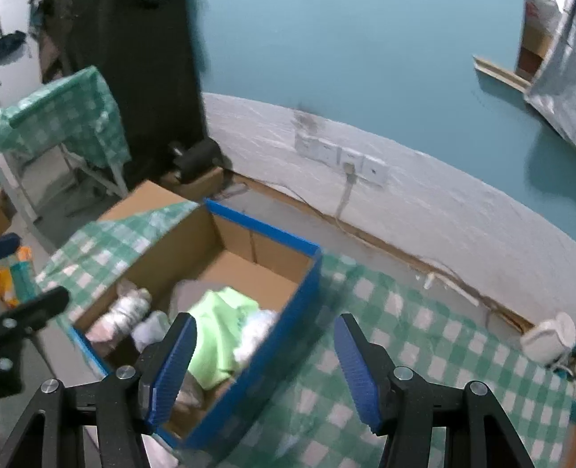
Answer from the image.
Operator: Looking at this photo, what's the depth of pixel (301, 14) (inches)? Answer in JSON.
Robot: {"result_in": 24.0}
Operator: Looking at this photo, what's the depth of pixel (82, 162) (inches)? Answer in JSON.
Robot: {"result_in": 41.6}
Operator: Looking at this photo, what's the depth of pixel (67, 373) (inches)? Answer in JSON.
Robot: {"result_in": 24.2}
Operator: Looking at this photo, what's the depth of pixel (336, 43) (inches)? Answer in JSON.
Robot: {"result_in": 24.7}
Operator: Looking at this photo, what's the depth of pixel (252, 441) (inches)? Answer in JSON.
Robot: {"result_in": 10.6}
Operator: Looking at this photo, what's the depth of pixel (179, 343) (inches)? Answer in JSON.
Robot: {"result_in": 3.5}
